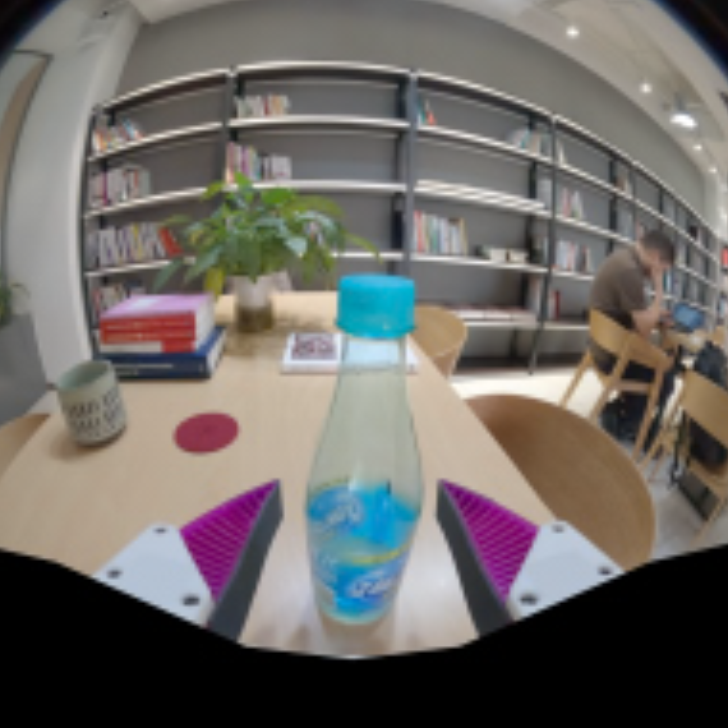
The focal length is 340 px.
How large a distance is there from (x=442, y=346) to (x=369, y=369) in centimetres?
94.0

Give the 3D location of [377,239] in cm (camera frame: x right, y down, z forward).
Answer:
(9.2, -81.9, 210.2)

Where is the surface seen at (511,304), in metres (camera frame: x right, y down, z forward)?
(1.190, -0.471, 2.485)

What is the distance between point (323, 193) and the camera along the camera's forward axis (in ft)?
6.324

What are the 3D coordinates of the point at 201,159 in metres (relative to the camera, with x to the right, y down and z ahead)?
(-1.070, -1.353, 1.707)

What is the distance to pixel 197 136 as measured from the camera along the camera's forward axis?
1.564 m

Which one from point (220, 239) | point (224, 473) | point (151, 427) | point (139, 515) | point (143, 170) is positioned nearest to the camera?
point (139, 515)

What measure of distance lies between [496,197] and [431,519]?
6.997 feet

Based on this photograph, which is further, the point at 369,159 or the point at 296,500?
the point at 369,159

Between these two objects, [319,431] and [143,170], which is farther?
[143,170]

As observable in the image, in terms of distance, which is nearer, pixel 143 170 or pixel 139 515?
pixel 139 515

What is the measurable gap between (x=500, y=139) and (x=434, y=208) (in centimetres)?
82.1

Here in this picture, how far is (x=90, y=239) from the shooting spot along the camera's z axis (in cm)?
159.2

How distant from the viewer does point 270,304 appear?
76.7 cm

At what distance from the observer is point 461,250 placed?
2.077 metres

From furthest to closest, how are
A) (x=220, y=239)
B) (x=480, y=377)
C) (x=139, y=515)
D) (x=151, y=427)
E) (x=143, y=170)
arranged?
(x=480, y=377), (x=143, y=170), (x=220, y=239), (x=151, y=427), (x=139, y=515)

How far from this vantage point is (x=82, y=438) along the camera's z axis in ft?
0.995

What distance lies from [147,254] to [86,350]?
840 mm

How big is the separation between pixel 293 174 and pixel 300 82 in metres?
0.717

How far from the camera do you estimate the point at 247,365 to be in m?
0.589

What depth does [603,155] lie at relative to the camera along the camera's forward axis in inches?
78.97

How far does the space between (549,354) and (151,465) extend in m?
3.143

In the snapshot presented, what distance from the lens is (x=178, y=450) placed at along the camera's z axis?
35.5cm
